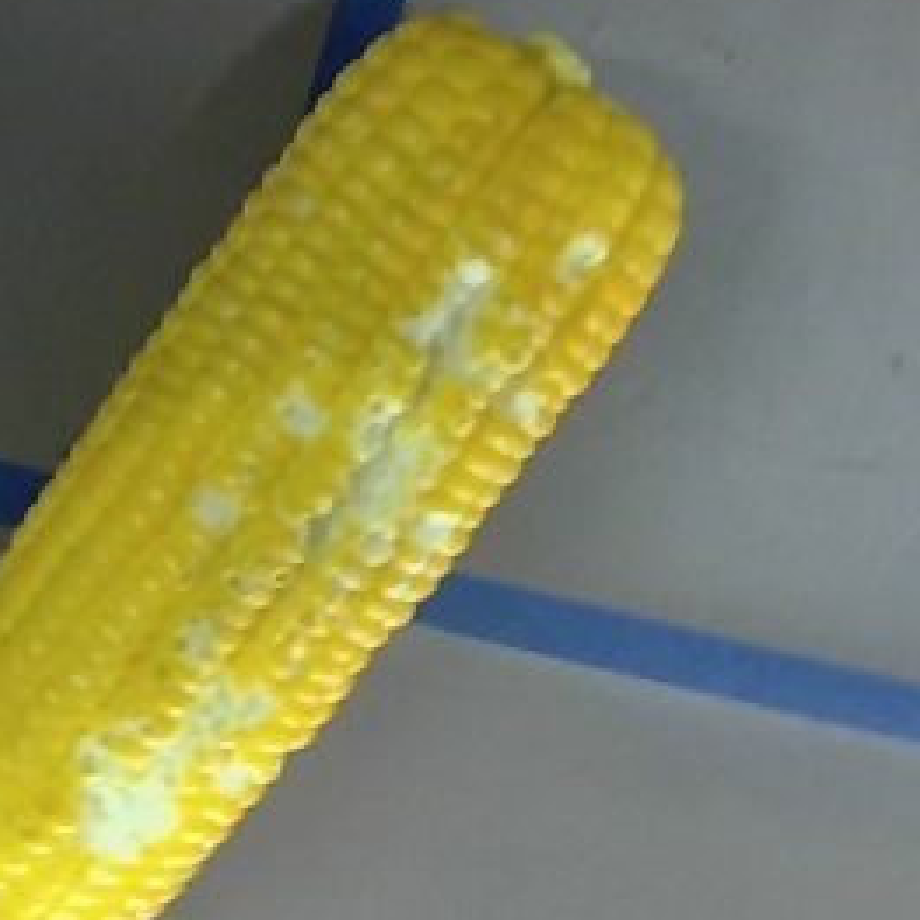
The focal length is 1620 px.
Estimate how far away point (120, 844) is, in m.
0.210
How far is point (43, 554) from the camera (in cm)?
21.3
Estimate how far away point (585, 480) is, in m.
0.259
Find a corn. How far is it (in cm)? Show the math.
Pixel: (299, 568)
Edge pixels: (72, 452), (361, 668)
Size in pixels = √((361 - 72)² + (668 - 452)²) = 361 px
True size ≈ 4.8 cm
Distance = focal length · true size / size in pixels = 1620 · 4.8 / 361 = 21.5 cm
